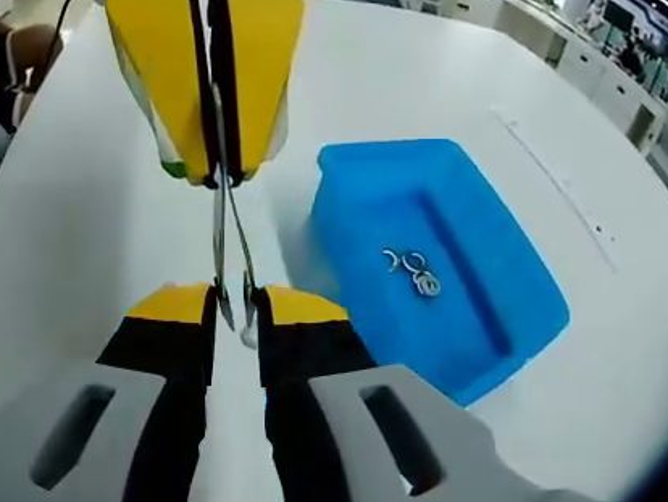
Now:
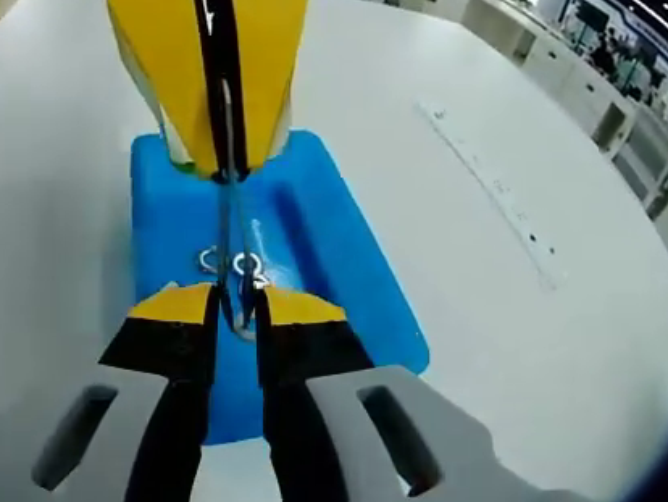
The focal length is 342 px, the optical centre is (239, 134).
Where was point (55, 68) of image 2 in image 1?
hidden
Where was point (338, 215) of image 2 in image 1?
[484, 209]
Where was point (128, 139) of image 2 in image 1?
hidden
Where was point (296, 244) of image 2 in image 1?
[444, 239]
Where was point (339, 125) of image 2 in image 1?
[444, 133]
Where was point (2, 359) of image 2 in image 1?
hidden
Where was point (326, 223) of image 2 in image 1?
[472, 217]
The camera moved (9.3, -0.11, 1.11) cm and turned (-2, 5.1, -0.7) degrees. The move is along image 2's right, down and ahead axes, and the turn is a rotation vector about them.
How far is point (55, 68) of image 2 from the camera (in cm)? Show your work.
Same point in image 1: hidden, so can't triangulate
Depth ~ 33.8 cm
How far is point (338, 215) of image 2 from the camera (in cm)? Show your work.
Same point in image 1: (484, 209)
Lens distortion: too large to triangulate
Depth ~ 19.4 cm
